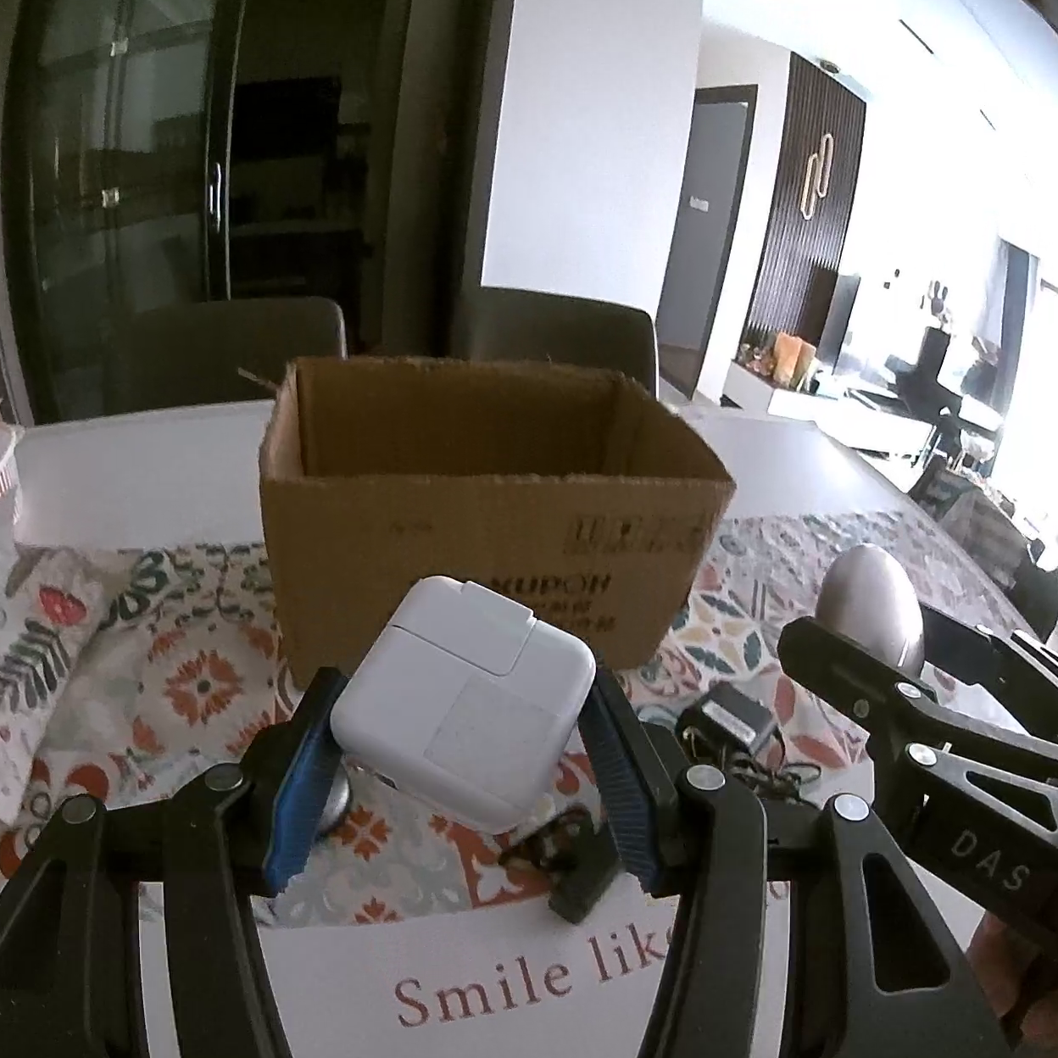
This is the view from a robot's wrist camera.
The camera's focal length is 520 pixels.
Does the white square power adapter surpass 7.5cm in width?
No
what depth is the open brown cardboard box at
(in centimeters) Tell me briefly.
23.9cm.
The white square power adapter — depth? (in centimeters) Tell me briefly.
Close to 9.5cm.
